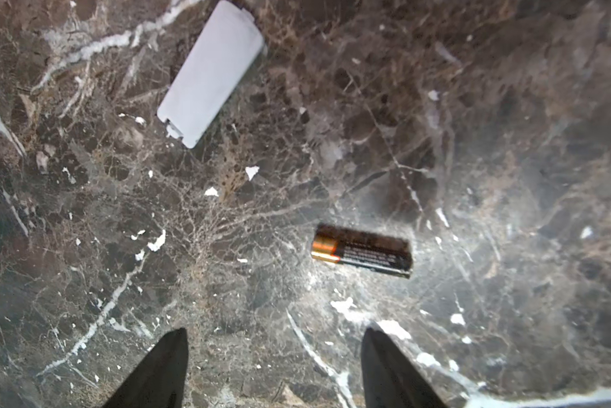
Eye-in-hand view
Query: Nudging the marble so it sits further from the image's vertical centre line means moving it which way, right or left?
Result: right
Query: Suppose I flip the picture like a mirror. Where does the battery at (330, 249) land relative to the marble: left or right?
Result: right
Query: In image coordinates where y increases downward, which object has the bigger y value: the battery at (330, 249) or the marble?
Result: the battery
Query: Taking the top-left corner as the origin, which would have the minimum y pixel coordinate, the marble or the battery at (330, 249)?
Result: the marble
